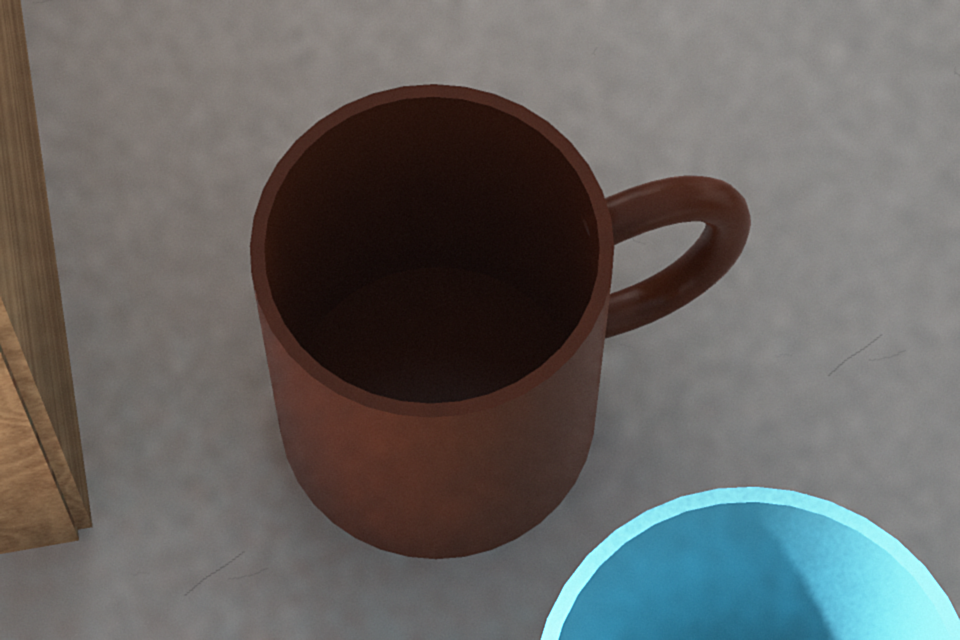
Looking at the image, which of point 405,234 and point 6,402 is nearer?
point 6,402

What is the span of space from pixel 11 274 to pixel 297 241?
3.18 inches

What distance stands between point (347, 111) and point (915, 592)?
0.156 metres

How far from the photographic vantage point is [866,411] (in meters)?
0.662

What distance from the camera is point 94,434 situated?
2.164 ft

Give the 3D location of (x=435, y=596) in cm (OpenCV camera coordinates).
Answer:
(-1.0, 6.4, 64.5)

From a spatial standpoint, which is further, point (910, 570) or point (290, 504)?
point (290, 504)

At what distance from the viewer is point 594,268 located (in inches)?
23.40

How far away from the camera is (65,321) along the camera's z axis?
2.200 feet

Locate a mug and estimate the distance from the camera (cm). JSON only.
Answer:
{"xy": [454, 305], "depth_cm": 66.8}

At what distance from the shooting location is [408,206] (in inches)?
25.13

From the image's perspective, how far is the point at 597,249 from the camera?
0.582 meters

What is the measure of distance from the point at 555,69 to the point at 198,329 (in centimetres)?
11.1

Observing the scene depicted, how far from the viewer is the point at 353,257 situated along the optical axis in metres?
0.651

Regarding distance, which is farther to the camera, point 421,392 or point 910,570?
point 421,392

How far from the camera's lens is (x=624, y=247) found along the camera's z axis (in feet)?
2.225

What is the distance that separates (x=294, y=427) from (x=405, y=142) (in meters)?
0.067

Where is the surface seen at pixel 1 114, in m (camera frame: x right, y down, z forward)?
(-0.101, -0.043, 0.592)
